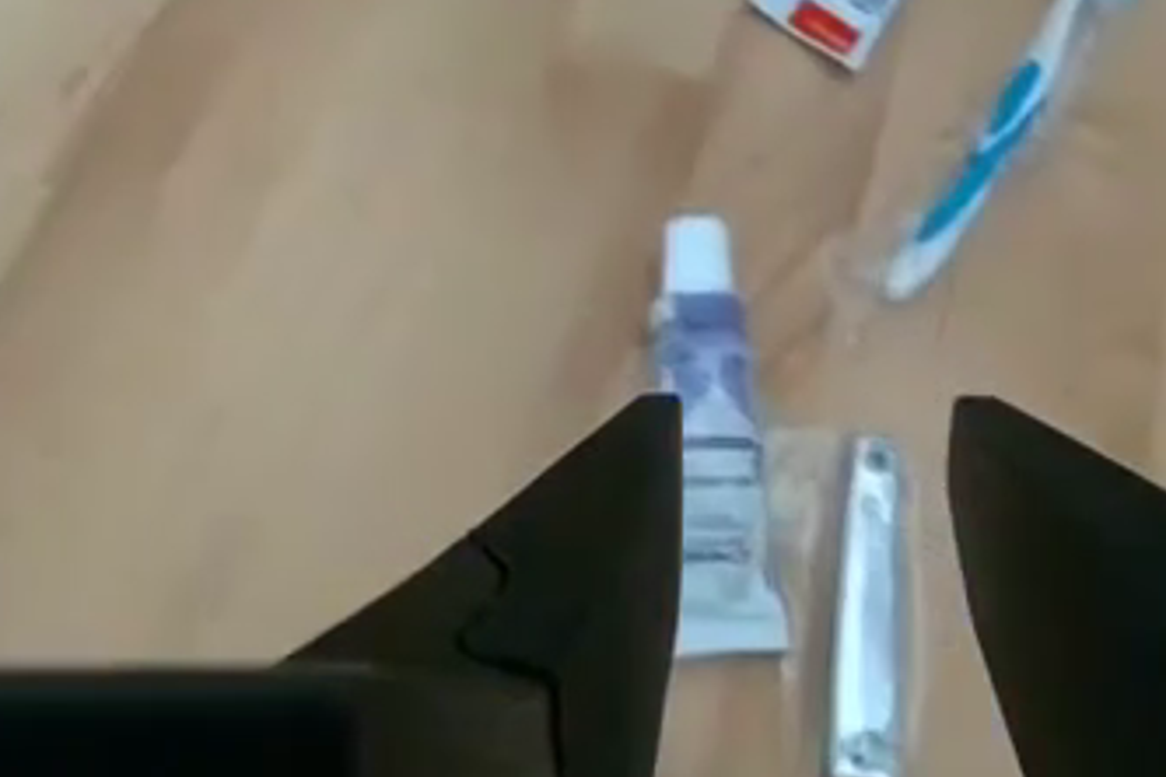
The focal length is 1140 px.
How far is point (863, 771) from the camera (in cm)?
23.8
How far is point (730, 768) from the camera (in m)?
0.247
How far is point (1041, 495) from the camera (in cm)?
8.2
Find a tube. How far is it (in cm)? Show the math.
Position in the image: (712, 442)
Endpoints: (698, 213), (733, 656)
Size in the image = sqrt((733 - 698)^2 + (656 - 213)^2) = 444 px
Real size: about 10.2 cm
Distance = focal length * real size / size in the image = 1140 * 10.2 / 444 = 26.2 cm
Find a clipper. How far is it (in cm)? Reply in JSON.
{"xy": [859, 649], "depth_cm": 25.0}
